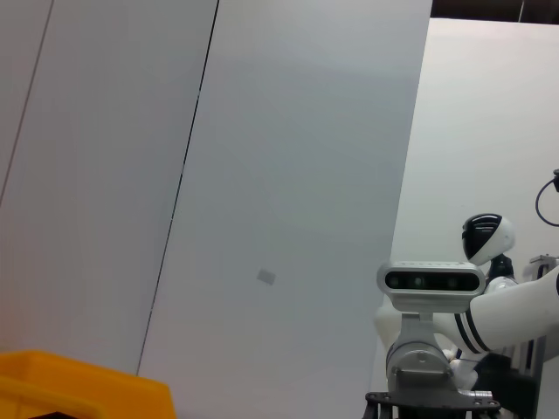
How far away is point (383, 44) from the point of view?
3.114ft

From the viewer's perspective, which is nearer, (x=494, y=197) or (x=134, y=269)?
(x=134, y=269)

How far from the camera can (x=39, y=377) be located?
63.8 centimetres

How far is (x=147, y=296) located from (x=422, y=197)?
5.882 feet

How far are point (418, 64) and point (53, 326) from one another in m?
0.718

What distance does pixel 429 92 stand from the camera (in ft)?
8.345

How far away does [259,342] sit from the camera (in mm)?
926

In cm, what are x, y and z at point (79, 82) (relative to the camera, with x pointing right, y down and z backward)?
(-24.8, -16.5, -68.3)

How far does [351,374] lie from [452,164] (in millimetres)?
1791

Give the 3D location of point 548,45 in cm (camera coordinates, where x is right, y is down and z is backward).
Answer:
(126.0, -76.4, -246.1)

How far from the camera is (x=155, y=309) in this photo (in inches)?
38.10

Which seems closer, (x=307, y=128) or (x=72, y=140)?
(x=72, y=140)

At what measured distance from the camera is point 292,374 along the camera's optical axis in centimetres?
90.9

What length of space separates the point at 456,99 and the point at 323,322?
75.19 inches

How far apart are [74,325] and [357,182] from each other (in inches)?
20.01

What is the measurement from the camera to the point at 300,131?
0.961 meters

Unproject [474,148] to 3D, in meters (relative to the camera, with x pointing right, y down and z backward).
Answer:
(0.920, -0.291, -2.456)

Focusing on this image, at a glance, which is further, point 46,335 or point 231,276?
point 231,276

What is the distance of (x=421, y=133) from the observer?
2518mm

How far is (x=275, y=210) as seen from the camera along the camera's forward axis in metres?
0.952

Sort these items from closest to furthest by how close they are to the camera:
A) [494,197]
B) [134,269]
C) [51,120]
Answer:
[51,120], [134,269], [494,197]

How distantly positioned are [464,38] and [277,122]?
1916 millimetres

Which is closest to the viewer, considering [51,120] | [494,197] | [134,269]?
[51,120]
